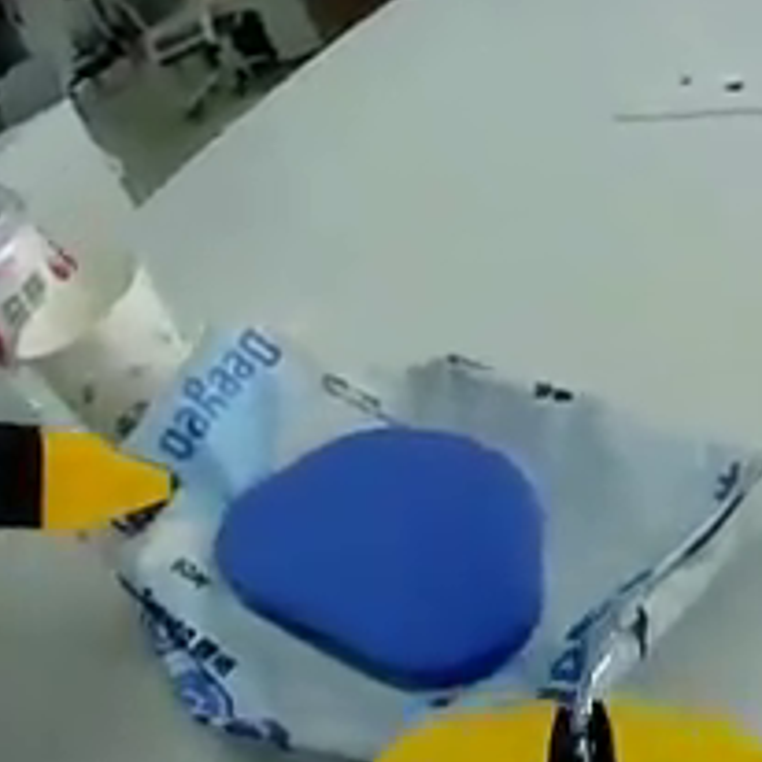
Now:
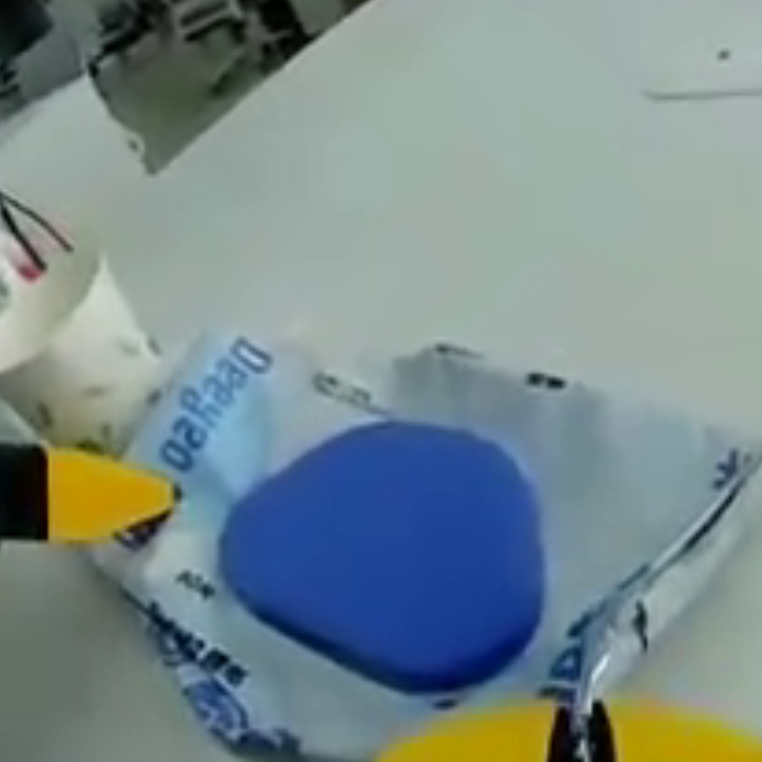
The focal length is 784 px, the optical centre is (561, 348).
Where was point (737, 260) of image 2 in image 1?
[706, 258]
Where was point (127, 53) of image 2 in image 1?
[100, 78]
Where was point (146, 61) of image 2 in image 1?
[119, 85]
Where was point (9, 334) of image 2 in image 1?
[46, 326]
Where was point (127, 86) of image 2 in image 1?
[104, 111]
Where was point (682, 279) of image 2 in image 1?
[657, 274]
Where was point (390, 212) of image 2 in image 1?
[389, 223]
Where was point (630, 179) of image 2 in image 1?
[609, 191]
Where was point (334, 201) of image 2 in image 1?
[334, 214]
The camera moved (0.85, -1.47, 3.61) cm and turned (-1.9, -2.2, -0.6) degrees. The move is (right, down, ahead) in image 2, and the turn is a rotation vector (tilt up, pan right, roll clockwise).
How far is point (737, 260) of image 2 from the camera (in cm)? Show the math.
Match in image 1: (706, 258)
Lens distortion: small
Without the rotation = (706, 258) rotated by (1.9, 2.2, 0.6) degrees = (739, 232)
Shift in y = 232 - 260 = -28 px
Pixels from centre = 232 - 348 = -116 px
Depth = (focal length * move down - pixels from centre * move ahead) / shift = (784 * (-1.47) - (-116) * 3.61) / (-28) = (-1152.48 - (-418.76)) / (-28) = -733.72 / (-28) = 26.2 cm
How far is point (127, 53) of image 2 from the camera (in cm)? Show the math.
Match in image 1: (100, 78)
Lens distortion: too large to triangulate
Depth ~ 415.1 cm
